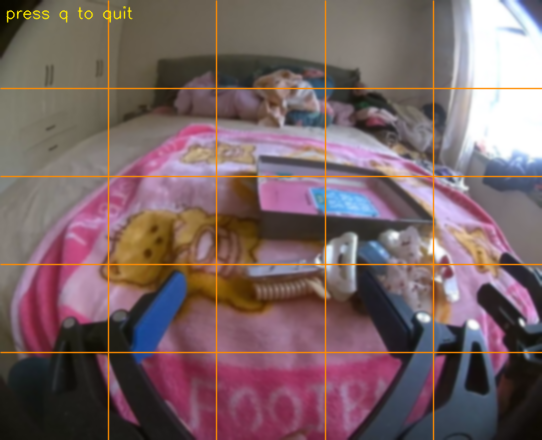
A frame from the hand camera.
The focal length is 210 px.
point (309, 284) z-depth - 8 inches
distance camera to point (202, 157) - 20 inches
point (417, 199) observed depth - 17 inches
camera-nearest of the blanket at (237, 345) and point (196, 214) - The blanket at (237, 345)
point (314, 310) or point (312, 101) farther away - Point (312, 101)
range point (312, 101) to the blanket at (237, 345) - 52 inches
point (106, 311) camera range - 6 inches
